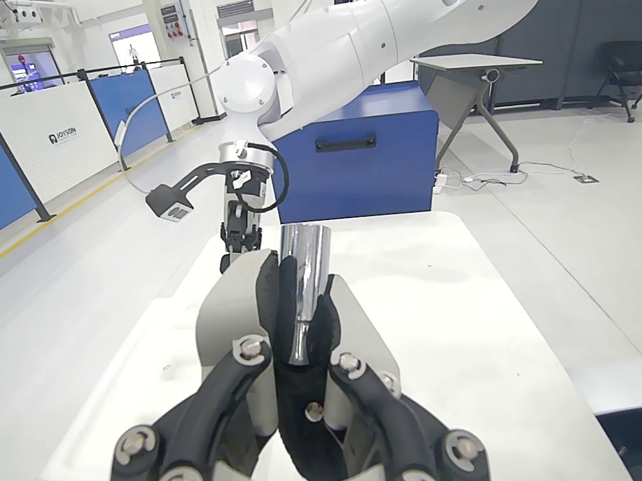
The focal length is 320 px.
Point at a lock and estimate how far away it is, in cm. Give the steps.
Position in the image: (307, 257)
Edge pixels: (305, 223), (305, 363)
Size in the image = 363 - 223 = 140 px
True size ≈ 5.4 cm
Distance from the camera = focal length × true size / size in the image = 320 × 5.4 / 140 = 12.3 cm
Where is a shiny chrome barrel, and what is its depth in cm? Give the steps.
Position in the image: (305, 285)
Edge pixels: (305, 223), (305, 364)
Size in the image = 364 - 223 = 141 px
True size ≈ 5.5 cm
Distance from the camera = focal length × true size / size in the image = 320 × 5.5 / 141 = 12.5 cm
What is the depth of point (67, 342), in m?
1.51
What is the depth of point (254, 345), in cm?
8.9
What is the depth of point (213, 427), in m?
0.07
